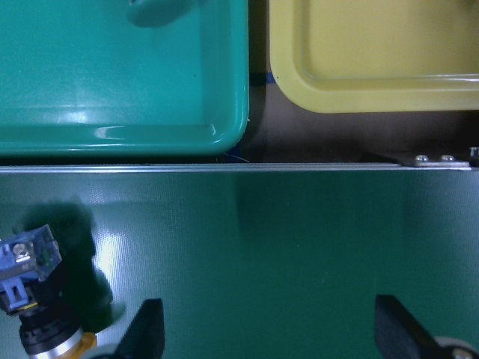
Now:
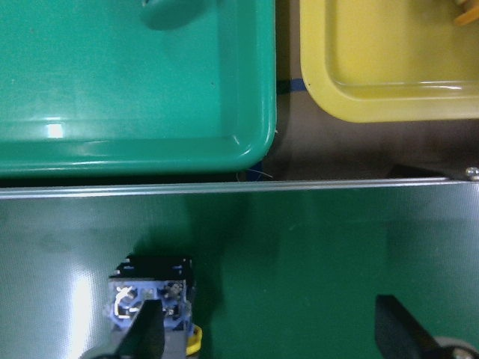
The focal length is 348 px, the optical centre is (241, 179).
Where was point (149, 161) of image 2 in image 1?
[135, 144]
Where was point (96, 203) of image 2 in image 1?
[83, 179]
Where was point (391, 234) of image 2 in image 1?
[341, 213]
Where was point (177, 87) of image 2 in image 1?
[163, 79]
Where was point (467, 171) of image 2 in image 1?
[416, 158]
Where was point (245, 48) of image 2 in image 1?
[223, 44]
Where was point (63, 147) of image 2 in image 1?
[65, 131]
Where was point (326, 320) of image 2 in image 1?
[283, 287]
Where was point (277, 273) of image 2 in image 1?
[239, 244]
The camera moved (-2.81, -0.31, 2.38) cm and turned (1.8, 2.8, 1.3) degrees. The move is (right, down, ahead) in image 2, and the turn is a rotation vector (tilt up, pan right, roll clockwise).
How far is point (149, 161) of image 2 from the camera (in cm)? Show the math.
In image 1: (135, 144)
Lens distortion: small
Corrected for the turn = (135, 144) rotated by (-1.8, -2.8, -1.3) degrees = (116, 157)
Parallax in x = 116 - 149 = -33 px
Pixels from centre = 116 - 241 = -125 px
Depth = (focal length * move right - pixels from centre * move ahead) / parallax = (348 * (-2.81) - (-125) * 2.38) / (-33) = (-977.88 - (-297.5)) / (-33) = -680.38 / (-33) = 20.6 cm
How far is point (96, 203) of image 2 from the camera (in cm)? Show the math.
In image 1: (83, 179)
Lens distortion: small
Corrected for the turn = (83, 179) rotated by (-1.8, -2.8, -1.3) degrees = (62, 194)
Parallax in x = 62 - 96 = -34 px
Pixels from centre = 62 - 241 = -179 px
Depth = (focal length * move right - pixels from centre * move ahead) / parallax = (348 * (-2.81) - (-179) * 2.38) / (-34) = (-977.88 - (-426.02)) / (-34) = -551.86 / (-34) = 16.2 cm
